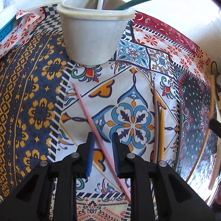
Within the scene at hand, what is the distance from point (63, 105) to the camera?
127 mm

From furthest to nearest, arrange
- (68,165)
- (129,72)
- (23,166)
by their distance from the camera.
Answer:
(129,72)
(23,166)
(68,165)

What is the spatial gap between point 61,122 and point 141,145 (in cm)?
11.3

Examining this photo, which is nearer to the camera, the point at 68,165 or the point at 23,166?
the point at 68,165

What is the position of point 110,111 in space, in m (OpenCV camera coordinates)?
(0.000, 0.001, 0.139)

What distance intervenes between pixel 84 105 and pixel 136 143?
0.088 metres

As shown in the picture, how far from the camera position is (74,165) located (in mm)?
66

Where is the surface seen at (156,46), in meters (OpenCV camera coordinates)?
(0.113, -0.152, 0.200)

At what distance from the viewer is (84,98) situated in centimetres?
13.4

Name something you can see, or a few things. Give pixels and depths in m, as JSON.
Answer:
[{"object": "white utensil cup", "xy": [93, 34], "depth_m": 0.087}, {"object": "pink chopstick", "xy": [94, 129], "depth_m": 0.129}, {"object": "patterned cloth", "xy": [18, 105], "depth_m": 0.109}]

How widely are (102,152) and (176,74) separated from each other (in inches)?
8.52

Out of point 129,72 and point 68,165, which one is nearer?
point 68,165

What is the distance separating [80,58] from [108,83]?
0.055m

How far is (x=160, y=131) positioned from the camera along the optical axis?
0.147m

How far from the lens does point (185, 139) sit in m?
0.161

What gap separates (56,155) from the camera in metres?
0.110

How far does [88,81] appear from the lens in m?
0.141

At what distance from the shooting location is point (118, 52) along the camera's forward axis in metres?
0.168
